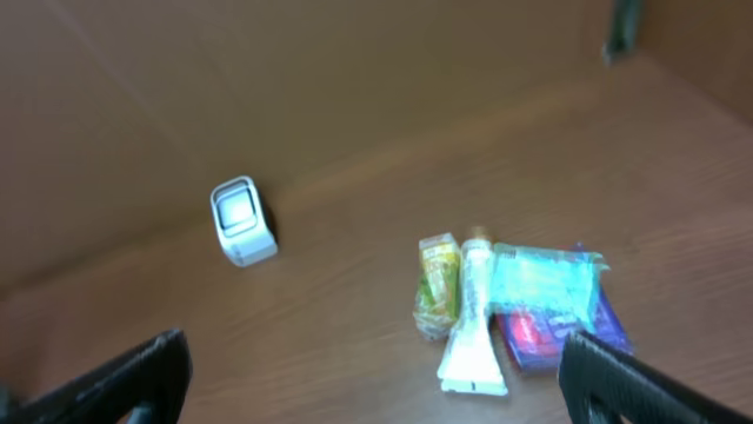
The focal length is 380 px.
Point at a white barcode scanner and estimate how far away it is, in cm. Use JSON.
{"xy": [244, 233], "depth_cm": 67.1}
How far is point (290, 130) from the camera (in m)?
0.722
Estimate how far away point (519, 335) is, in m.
0.440
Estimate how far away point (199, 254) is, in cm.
76.1
